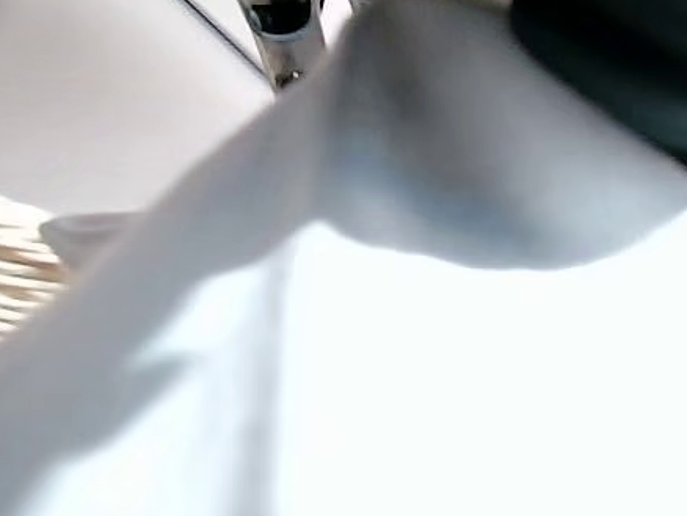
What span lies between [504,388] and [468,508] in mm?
16

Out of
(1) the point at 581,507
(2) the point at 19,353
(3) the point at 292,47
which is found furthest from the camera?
(3) the point at 292,47

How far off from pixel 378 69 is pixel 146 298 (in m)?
0.05

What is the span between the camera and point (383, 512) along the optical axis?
0.208ft

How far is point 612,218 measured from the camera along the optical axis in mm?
69

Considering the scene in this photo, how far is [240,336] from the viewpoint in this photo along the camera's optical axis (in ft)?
0.24

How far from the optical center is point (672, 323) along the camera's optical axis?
0.07 meters

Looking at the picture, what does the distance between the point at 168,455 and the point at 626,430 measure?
0.06 metres

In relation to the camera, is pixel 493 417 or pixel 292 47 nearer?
pixel 493 417

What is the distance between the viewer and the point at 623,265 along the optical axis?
0.07 metres

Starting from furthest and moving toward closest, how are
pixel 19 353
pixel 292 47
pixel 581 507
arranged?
pixel 292 47 > pixel 19 353 > pixel 581 507

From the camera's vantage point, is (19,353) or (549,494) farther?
(19,353)

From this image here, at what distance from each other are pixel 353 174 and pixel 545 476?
0.05m

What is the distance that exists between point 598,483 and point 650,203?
0.04 metres

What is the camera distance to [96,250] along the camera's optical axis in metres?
0.18

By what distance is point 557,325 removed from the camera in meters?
0.07

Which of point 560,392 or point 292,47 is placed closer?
point 560,392

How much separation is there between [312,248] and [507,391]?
3.5 cm

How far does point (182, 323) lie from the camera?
0.248ft

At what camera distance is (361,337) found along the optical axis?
7.0 cm

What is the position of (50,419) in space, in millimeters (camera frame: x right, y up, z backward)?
(-41, -23, -76)

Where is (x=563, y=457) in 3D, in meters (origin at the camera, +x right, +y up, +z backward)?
(0.030, -0.027, -0.063)

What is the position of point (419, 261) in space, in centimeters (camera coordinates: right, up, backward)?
(1.2, 0.0, -7.4)
